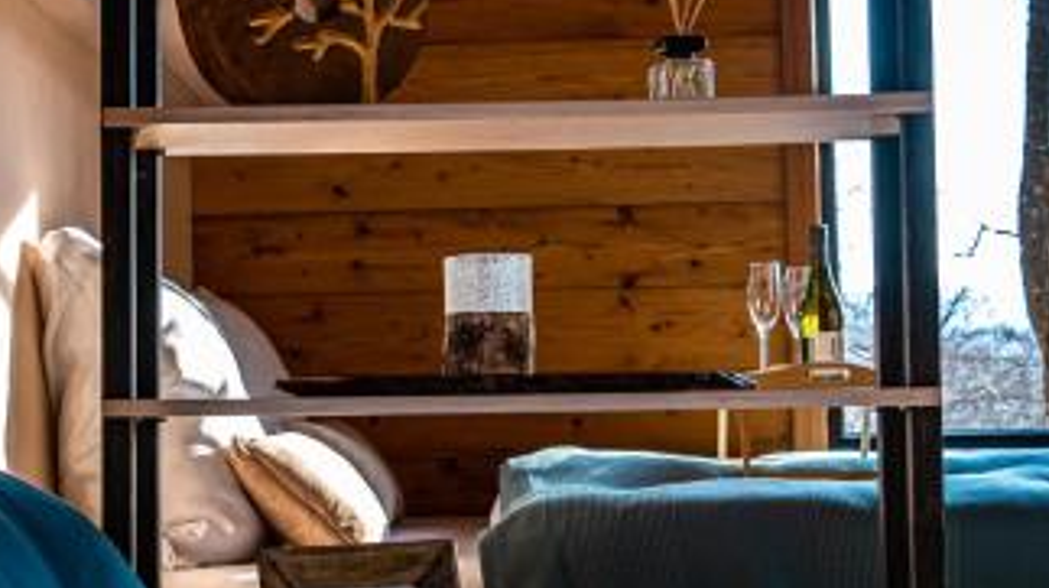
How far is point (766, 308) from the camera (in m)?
3.193
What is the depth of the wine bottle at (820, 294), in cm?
317.6
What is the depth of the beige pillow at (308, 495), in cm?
309.6
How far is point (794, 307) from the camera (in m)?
3.109
